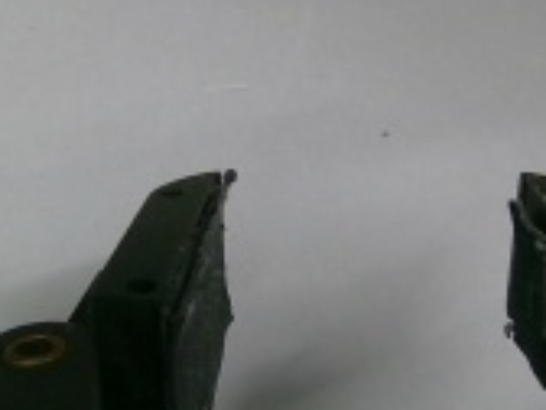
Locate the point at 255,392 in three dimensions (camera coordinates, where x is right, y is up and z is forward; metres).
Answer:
(-0.003, -0.033, 0.126)

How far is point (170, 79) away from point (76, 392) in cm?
10.9

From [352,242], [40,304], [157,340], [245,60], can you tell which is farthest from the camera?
[245,60]

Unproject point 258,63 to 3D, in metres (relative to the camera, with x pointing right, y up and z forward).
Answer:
(-0.003, 0.035, 0.172)

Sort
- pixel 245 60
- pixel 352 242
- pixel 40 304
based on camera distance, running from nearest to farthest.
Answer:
pixel 40 304 → pixel 352 242 → pixel 245 60

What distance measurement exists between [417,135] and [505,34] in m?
0.056

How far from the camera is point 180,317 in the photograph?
0.074 m

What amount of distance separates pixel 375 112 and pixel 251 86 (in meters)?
0.031

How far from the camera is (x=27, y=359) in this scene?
0.069 meters

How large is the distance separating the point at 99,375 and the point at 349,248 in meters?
0.087

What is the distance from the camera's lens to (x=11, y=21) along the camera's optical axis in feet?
0.531

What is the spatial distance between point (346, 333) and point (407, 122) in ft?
0.200

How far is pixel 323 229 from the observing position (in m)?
0.149

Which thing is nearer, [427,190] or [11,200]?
[11,200]

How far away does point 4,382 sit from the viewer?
0.215ft

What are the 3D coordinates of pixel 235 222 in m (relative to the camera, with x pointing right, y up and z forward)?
(-0.007, -0.004, 0.145)

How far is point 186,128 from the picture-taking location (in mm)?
156

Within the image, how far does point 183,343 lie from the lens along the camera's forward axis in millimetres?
74

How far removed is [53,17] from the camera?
6.53 inches

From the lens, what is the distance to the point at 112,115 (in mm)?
153

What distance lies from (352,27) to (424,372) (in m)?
0.096

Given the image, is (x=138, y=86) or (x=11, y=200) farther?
(x=138, y=86)
